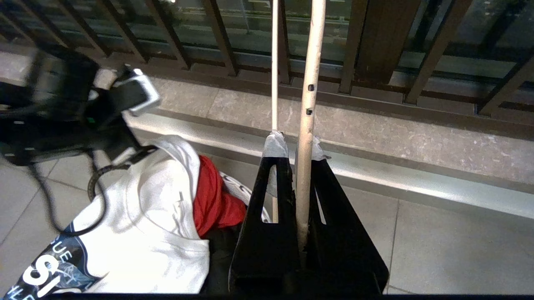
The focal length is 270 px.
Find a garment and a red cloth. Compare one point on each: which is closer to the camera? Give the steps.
Garment: at (142, 254), depth ≈ 39.2 cm
Red cloth: at (219, 209), depth ≈ 49.9 cm
Depths: 39.2 < 49.9
Answer: garment
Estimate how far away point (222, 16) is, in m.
0.53
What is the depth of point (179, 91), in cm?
70.9
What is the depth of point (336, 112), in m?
0.61
